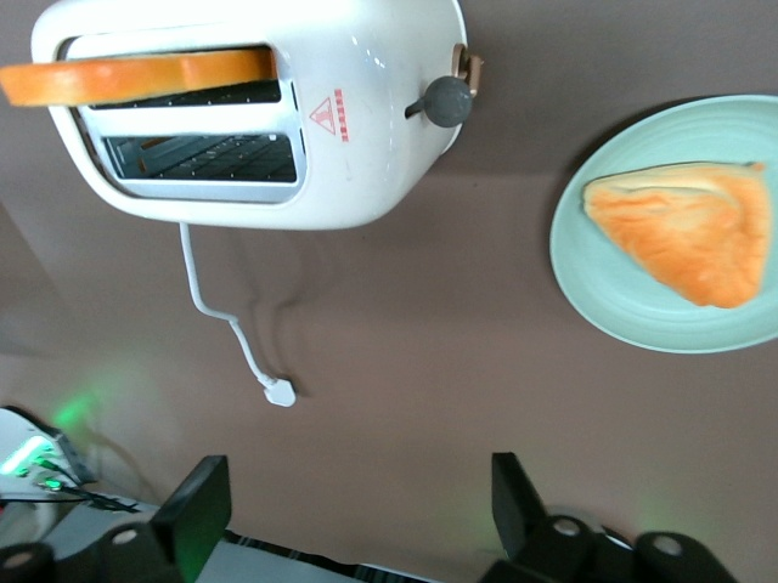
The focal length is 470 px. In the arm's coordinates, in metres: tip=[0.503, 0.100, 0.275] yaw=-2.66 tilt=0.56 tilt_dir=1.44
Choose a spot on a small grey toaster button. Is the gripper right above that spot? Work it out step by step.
Small grey toaster button: at (445, 102)
Where the gripper would land: (497, 177)
Gap right in the picture ≈ -0.011 m
Gap up in the picture ≈ 0.082 m
Picture right, in the arm's axes = (cos(yaw), sin(yaw)) = (cos(-2.66), sin(-2.66)) = (-0.886, -0.463)
Picture up, in the arm's axes = (-sin(yaw), cos(yaw)) = (0.463, -0.886)
Move = gap right × picture right + gap up × picture up = -0.011 × (-0.886, -0.463) + 0.082 × (0.463, -0.886) = (0.048, -0.068) m
New position = tip + move = (0.503, 0.100) + (0.048, -0.068) = (0.551, 0.032) m
Distance to move = √(0.048² + (-0.068)²) = 0.083 m
Lined up (within 0.02 m)? 0.083 ≥ 0.02, so no
